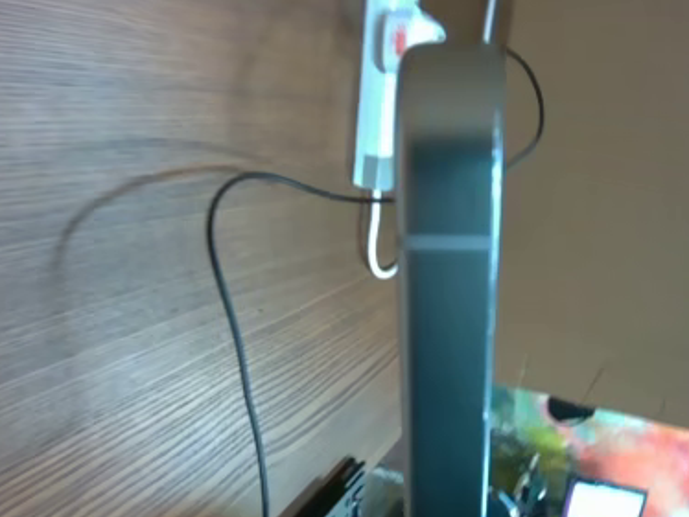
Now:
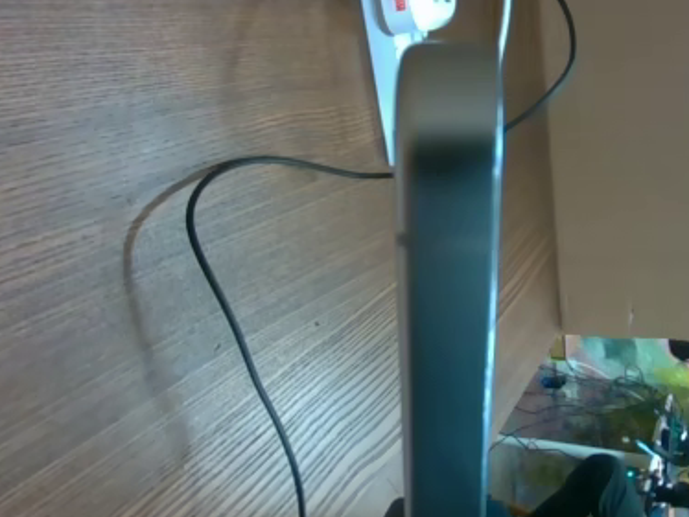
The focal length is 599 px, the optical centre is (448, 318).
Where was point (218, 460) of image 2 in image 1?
[146, 417]
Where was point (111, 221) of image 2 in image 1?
[116, 173]
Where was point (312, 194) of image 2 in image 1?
[284, 193]
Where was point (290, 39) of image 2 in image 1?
[299, 53]
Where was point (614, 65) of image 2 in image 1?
[555, 146]
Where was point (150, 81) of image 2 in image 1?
[180, 60]
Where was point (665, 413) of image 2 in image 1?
[529, 470]
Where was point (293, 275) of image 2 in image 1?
[252, 261]
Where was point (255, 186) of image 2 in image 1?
[240, 174]
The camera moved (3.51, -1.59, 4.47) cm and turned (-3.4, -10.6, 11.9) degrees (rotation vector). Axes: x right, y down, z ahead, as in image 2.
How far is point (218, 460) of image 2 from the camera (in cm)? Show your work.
In image 1: (146, 417)
Lens distortion: small
Corrected for the turn = (146, 417) rotated by (3.4, 10.6, -11.9) degrees = (297, 420)
Parallax in x = 297 - 218 = 79 px
Pixels from centre = 297 - 448 = -151 px
Depth = (focal length · move right - pixels from centre · move ahead) / parallax = (599 · 3.51 - (-151) · 4.47) / 79 = (2102.49 - (-674.97)) / 79 = 2777.46 / 79 = 35.2 cm
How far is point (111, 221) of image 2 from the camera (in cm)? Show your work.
In image 1: (116, 173)
Lens distortion: small
Corrected for the turn = (116, 173) rotated by (3.4, 10.6, -11.9) degrees = (221, 205)
Parallax in x = 221 - 111 = 110 px
Pixels from centre = 221 - 448 = -227 px
Depth = (focal length · move right - pixels from centre · move ahead) / parallax = (599 · 3.51 - (-227) · 4.47) / 110 = (2102.49 - (-1014.69)) / 110 = 3117.18 / 110 = 28.3 cm
